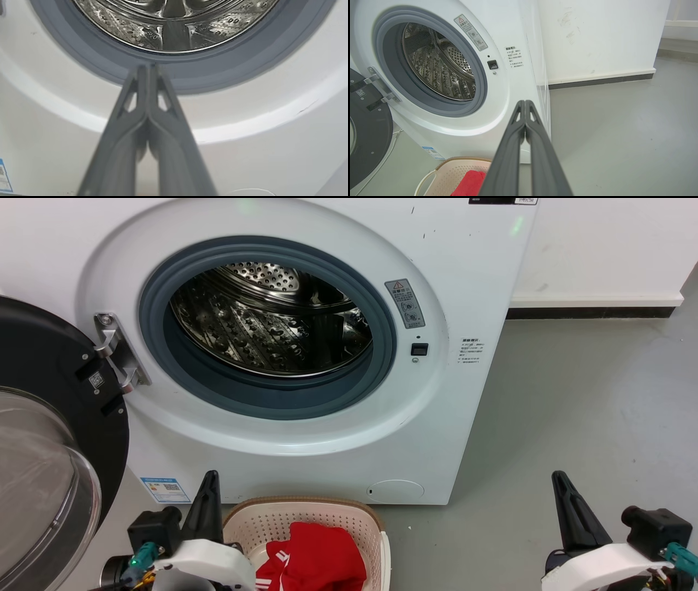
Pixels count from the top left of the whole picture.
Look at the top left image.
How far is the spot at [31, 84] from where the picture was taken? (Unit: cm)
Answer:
about 38.1 centimetres
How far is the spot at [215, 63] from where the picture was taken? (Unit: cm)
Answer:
about 40.5 centimetres
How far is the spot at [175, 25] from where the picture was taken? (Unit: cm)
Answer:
about 70.9 centimetres
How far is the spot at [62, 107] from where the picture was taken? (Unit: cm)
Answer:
about 40.6 centimetres
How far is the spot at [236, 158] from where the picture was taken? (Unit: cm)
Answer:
about 46.8 centimetres
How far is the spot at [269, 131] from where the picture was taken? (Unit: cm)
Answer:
about 42.5 centimetres
